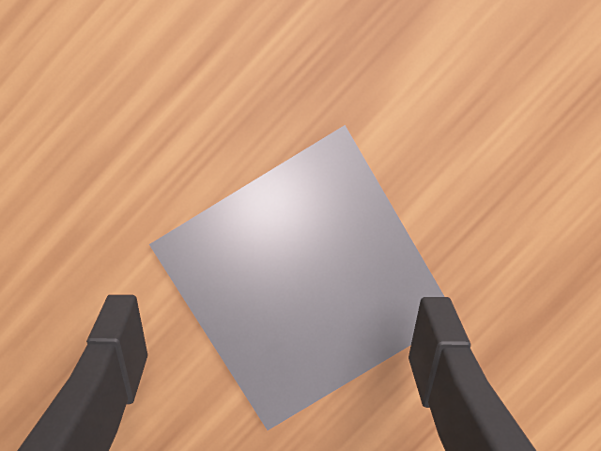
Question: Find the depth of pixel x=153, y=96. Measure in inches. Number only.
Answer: 5.9

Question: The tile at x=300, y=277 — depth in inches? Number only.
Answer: 6.2

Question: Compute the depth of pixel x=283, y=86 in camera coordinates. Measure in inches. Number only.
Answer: 6.1

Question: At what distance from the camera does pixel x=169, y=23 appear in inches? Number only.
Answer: 5.9

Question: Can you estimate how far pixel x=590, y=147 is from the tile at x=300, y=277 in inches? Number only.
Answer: 4.1

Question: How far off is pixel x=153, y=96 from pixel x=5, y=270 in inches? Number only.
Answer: 2.9

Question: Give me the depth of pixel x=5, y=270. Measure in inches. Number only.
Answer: 5.9

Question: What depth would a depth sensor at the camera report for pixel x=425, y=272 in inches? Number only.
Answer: 6.3

